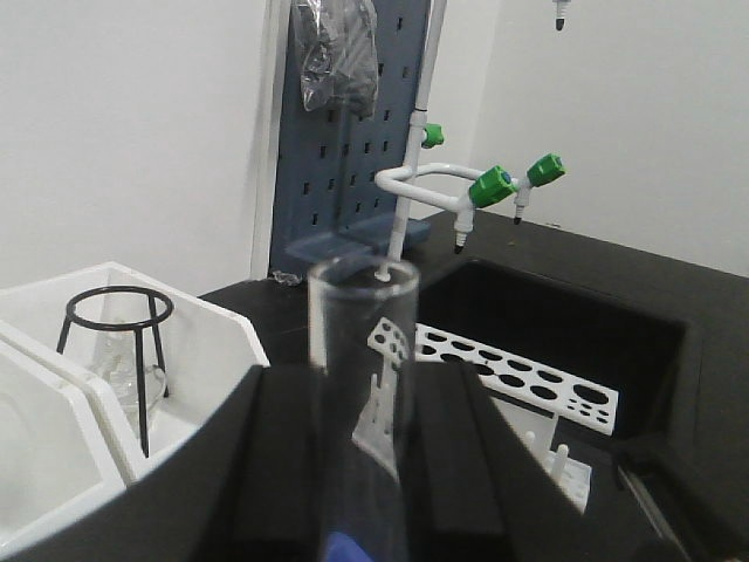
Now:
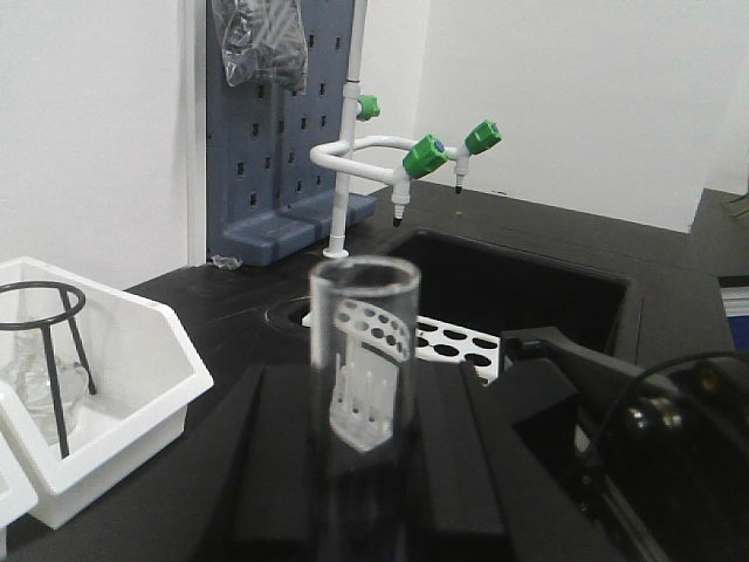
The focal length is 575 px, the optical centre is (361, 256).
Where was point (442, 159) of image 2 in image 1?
[509, 191]
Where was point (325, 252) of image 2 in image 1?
[377, 274]
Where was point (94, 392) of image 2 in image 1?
[166, 395]
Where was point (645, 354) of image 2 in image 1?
[706, 399]
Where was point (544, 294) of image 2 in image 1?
[599, 331]
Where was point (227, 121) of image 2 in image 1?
[298, 143]
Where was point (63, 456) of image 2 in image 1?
[145, 454]
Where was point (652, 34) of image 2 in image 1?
[720, 75]
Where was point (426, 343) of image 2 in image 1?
[491, 372]
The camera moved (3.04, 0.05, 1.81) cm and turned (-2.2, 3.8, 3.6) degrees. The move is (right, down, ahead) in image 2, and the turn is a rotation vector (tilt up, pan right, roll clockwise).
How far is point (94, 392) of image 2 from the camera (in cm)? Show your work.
Match in image 1: (166, 395)
Lens distortion: small
Corrected for the turn = (166, 395) rotated by (2.2, -3.8, -3.6) degrees = (133, 388)
Disparity in x = 133 − 94 = 39 px
Pixels from centre = 133 − 361 = -228 px
Depth = (focal length × move right − pixels from centre × move ahead) ÷ disparity = (575 × 3.04 − (-228) × 1.81) ÷ 39 = (1748 − (-412.68)) ÷ 39 = 2160.68 ÷ 39 = 55.4 cm
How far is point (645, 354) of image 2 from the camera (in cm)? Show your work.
Match in image 1: (706, 399)
Lens distortion: small
Corrected for the turn = (706, 399) rotated by (2.2, -3.8, -3.6) degrees = (661, 351)
Disparity in x = 661 − 645 = 16 px
Pixels from centre = 661 − 361 = 300 px
Depth = (focal length × move right − pixels from centre × move ahead) ÷ disparity = (575 × 3.04 − 300 × 1.81) ÷ 16 = (1748 − 543) ÷ 16 = 1205 ÷ 16 = 75.3 cm
